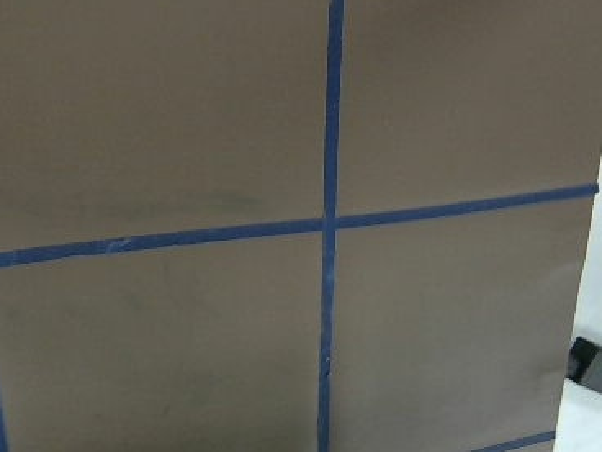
Which has the lower depth value, point <0, 195> or point <399, 402>?
Point <0, 195>

Is the separation between point <378, 215> and the camera under 400 millimeters?
No

Point <164, 15> vs point <188, 380>: is the first one farther from the camera?
No

Could you estimate how far point <449, 210> is from the camera? A rough figure will do.
578 millimeters

Estimate the true distance between point <188, 380> and point <0, 195>. A rough figure will do.
184 millimeters

What depth does the camera see point <450, 231> at? A rough figure will do.
585 millimeters

Report the point-to-point distance between point <399, 402> and point <378, 215>. A rough figure will do.
167 millimeters

